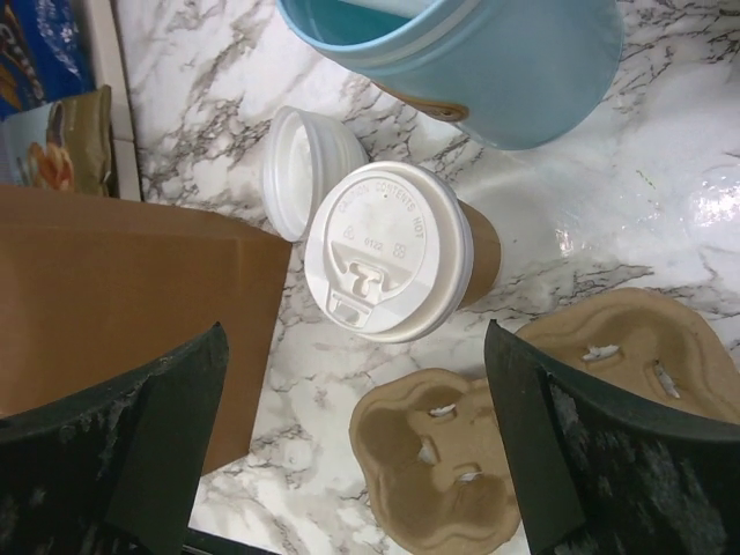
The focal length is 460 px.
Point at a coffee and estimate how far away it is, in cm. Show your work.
Position in the image: (387, 249)
Opposite edges: (326, 316), (451, 190)
Span in the image = √((451 − 326)² + (316 − 190)²) = 177 px
Actual span ≈ 8.6 cm
Depth = focal length × actual span ÷ span in the image = 460 × 8.6 ÷ 177 = 22.4 cm
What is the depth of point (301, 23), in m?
0.169
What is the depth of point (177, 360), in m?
0.116
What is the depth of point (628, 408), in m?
0.081
